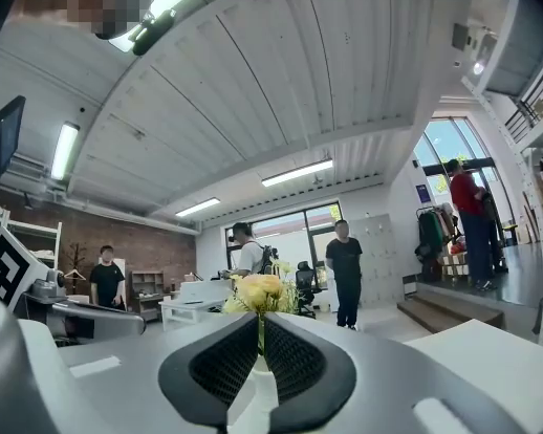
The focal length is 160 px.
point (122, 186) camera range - 90 in
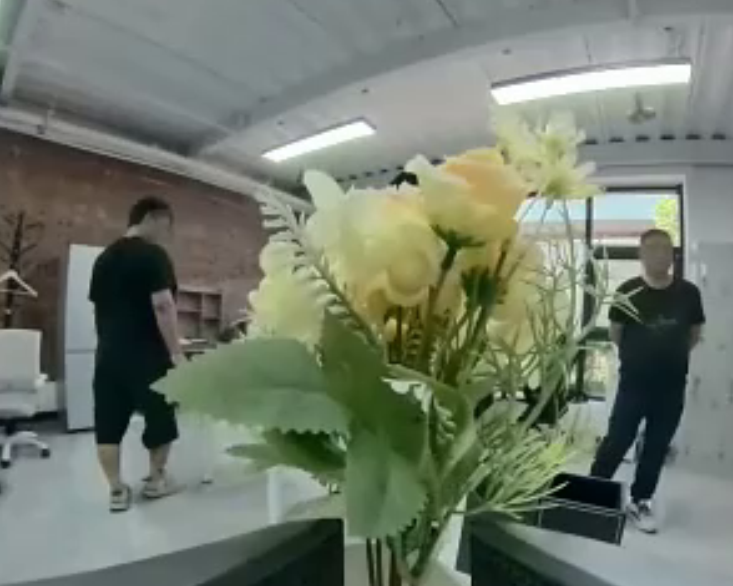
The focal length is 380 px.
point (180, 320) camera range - 152 in
